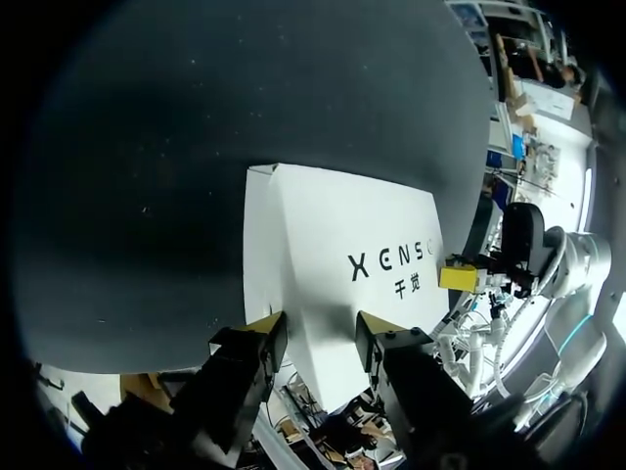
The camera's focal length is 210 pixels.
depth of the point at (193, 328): 0.146 m
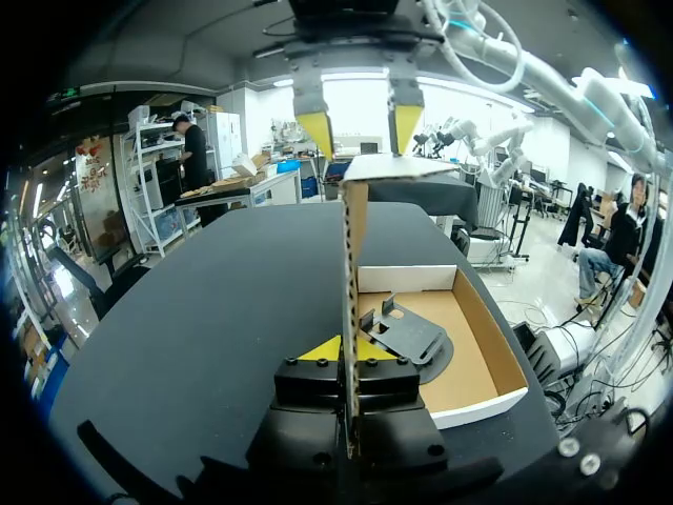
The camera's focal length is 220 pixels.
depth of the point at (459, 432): 0.128 m
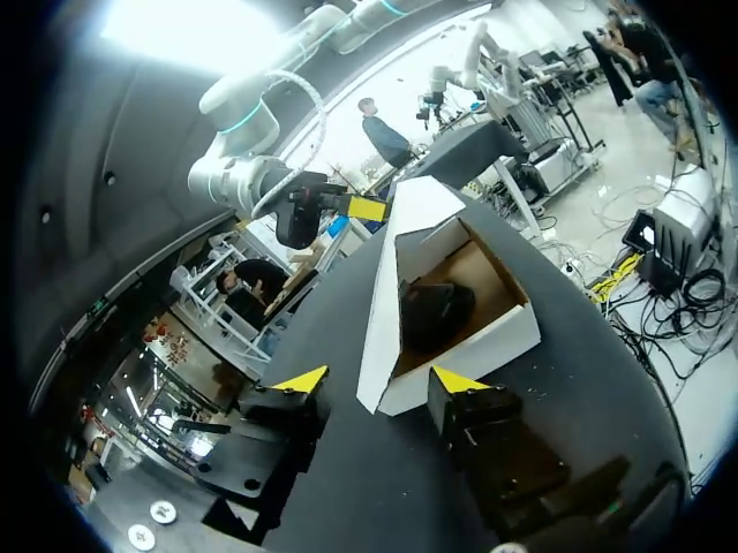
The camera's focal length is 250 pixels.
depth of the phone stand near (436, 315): 0.236 m
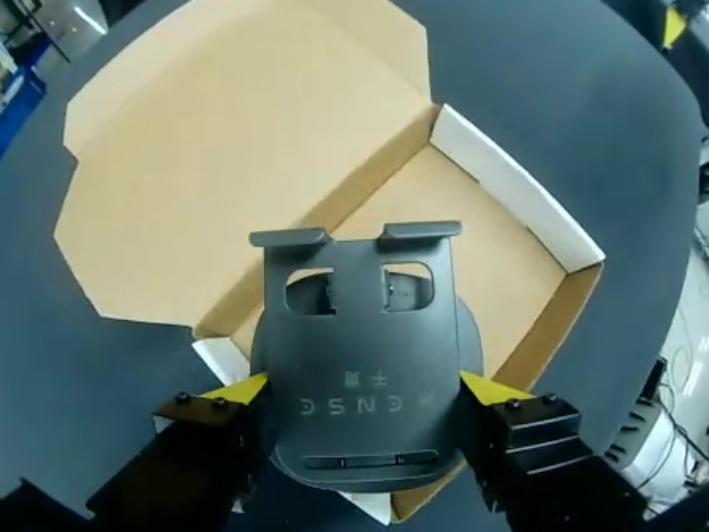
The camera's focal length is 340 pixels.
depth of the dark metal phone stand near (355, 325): 0.105 m
